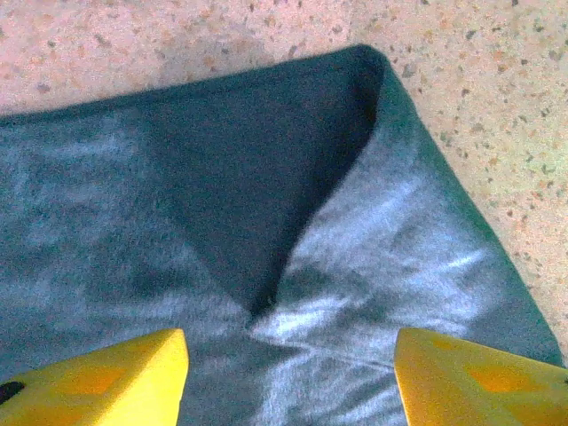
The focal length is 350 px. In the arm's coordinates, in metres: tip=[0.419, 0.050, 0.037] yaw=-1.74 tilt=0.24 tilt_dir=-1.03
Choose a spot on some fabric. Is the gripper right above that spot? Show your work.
Fabric: at (277, 212)
Spot straight below the gripper: (277, 301)
Error right in the picture ≈ 0.001 m
Error up in the picture ≈ 0.031 m
Picture right, in the arm's axes = (cos(yaw), sin(yaw)) = (cos(-1.74), sin(-1.74)) = (-0.168, -0.986)
Picture up, in the arm's axes = (-sin(yaw), cos(yaw)) = (0.986, -0.168)
Move = error right × picture right + error up × picture up = 0.001 × (-0.168, -0.986) + 0.031 × (0.986, -0.168) = (0.030, -0.006) m
Goal = tip + move = (0.419, 0.050) + (0.030, -0.006) = (0.449, 0.044) m
Distance to move = √(0.030² + (-0.006)²) = 0.031 m
Lined up (within 0.02 m)? 0.031 ≥ 0.02, so no
